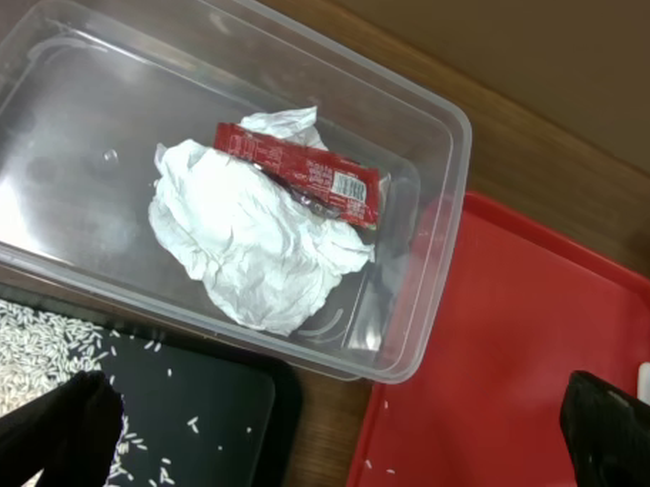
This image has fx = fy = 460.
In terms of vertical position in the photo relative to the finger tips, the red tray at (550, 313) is further up.
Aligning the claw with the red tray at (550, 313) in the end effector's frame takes 19.1 centimeters right and 18.0 centimeters down.
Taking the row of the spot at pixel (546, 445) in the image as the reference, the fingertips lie above it.
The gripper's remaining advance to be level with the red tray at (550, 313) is 27.5 centimeters.
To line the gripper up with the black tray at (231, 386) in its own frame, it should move 7.5 centimeters left and 16.2 centimeters down.
